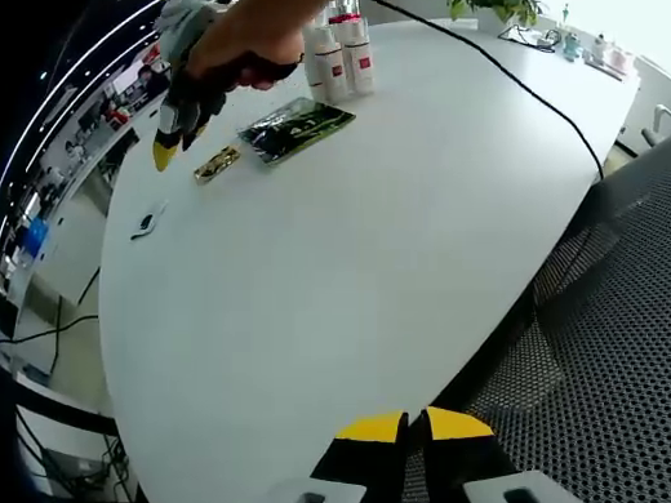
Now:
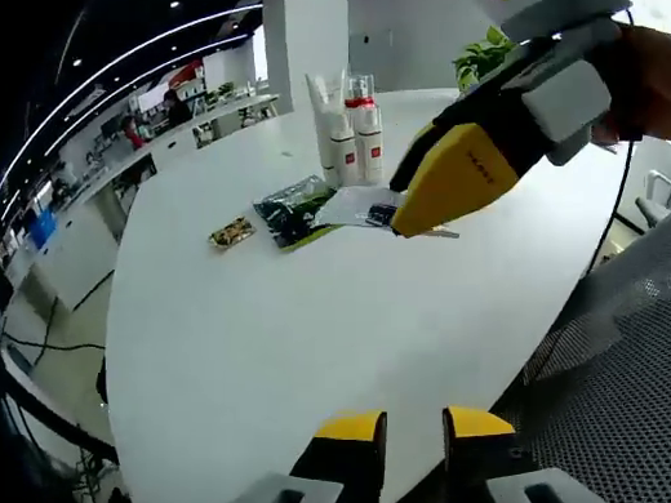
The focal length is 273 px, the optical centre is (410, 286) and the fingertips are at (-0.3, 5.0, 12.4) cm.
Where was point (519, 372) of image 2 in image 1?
[526, 287]
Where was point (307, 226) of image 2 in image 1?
[296, 139]
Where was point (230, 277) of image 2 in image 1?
[217, 204]
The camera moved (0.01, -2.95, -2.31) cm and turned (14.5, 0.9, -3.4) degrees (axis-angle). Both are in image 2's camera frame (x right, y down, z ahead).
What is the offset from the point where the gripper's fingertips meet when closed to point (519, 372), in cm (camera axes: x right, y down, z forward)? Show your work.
Same point in image 1: (526, 287)
Lens distortion: too large to triangulate
Depth ≈ 19.7 cm
Right of the camera ≈ 8.6 cm
Down from the camera ≈ 6.8 cm
From the fingertips = (right, down, depth) - fingertips = (8.6, 6.8, 19.7) - (-0.3, 5.0, 12.4) = (8.9, 1.8, 7.3) cm
Is that point where the fingertips would close? no
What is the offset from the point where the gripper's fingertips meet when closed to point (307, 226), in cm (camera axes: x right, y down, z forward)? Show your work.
Same point in image 1: (296, 139)
Lens distortion: too large to triangulate
Depth ≈ 30.9 cm
Right of the camera ≈ -12.5 cm
Down from the camera ≈ -7.3 cm
From the fingertips = (right, down, depth) - fingertips = (-12.5, -7.3, 30.9) - (-0.3, 5.0, 12.4) = (-12.2, -12.3, 18.5) cm
Is that point where the fingertips would close? no
